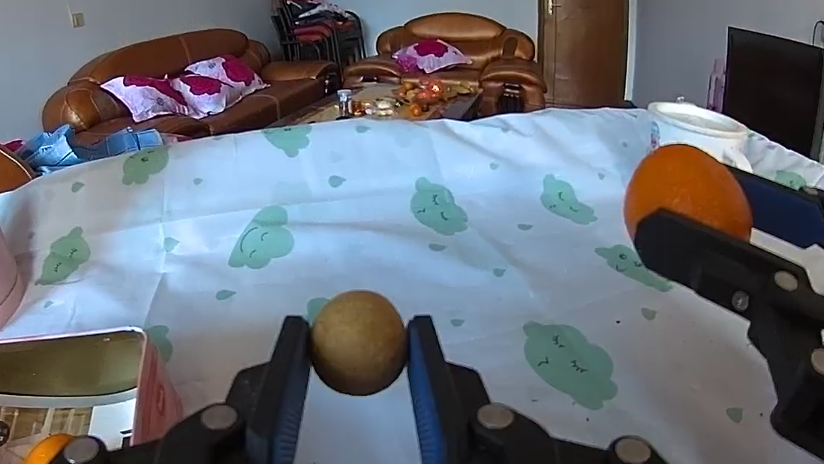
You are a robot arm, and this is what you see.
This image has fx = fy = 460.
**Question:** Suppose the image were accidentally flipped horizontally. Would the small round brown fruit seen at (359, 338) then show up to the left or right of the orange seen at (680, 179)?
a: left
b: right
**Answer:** b

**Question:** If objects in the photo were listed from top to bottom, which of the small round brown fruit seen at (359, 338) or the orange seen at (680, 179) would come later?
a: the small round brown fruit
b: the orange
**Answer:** a

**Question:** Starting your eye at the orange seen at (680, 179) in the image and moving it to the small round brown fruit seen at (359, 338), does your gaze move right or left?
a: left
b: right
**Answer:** a

